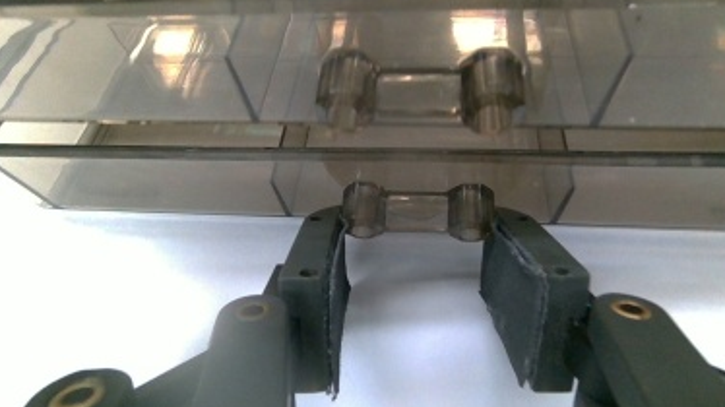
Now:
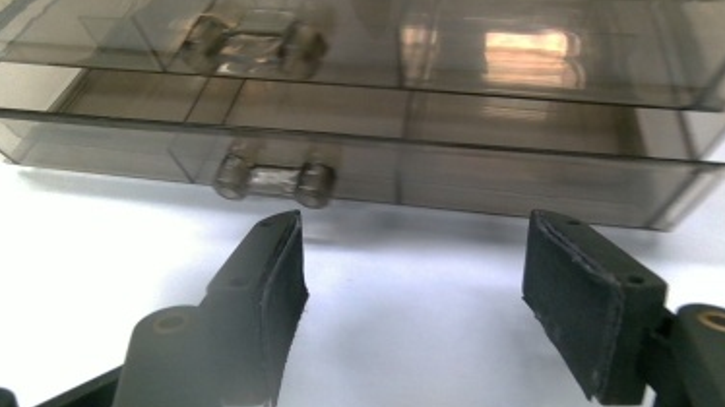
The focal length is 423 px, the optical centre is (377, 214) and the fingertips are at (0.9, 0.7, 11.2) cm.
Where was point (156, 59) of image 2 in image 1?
[247, 108]
